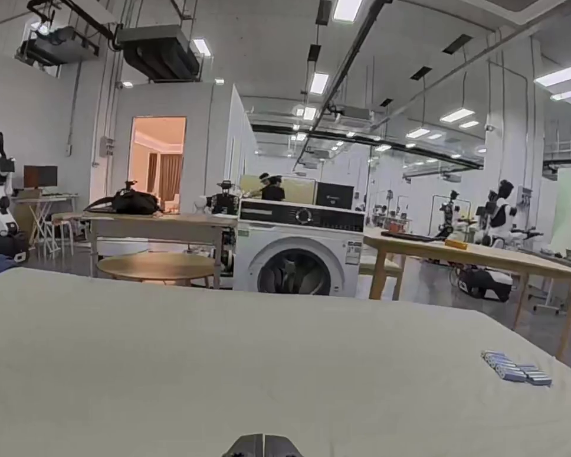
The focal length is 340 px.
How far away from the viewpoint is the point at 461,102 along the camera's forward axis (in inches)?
283.70

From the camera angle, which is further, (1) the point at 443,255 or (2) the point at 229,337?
(1) the point at 443,255

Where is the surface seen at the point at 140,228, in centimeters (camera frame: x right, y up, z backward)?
(-72.9, 2.0, -159.9)

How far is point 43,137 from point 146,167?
228.0cm

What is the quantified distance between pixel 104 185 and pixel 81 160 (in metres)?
0.720

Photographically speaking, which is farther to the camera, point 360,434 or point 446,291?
point 446,291

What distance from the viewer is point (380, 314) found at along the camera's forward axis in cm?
91.3

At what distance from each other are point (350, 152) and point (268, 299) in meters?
7.689

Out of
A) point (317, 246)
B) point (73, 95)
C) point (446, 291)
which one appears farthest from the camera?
point (73, 95)

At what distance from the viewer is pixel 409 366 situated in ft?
1.921

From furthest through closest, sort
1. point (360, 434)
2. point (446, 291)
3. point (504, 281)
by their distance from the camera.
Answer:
point (446, 291)
point (504, 281)
point (360, 434)

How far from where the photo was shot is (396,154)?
8.009m

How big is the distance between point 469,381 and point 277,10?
8068 mm

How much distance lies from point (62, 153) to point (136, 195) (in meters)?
5.224

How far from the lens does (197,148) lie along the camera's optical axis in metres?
6.319

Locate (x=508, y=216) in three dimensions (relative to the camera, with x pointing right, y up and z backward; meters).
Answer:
(2.809, 0.261, -3.692)

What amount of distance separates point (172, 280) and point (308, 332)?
1095 millimetres

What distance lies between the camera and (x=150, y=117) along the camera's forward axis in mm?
6209

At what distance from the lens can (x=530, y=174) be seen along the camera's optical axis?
563.5 cm

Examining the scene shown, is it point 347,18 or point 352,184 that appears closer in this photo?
point 347,18

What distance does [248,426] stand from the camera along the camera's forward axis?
364 millimetres

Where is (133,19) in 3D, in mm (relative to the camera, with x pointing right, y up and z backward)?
(-2871, 4311, -5511)

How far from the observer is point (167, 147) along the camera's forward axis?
21.746 ft
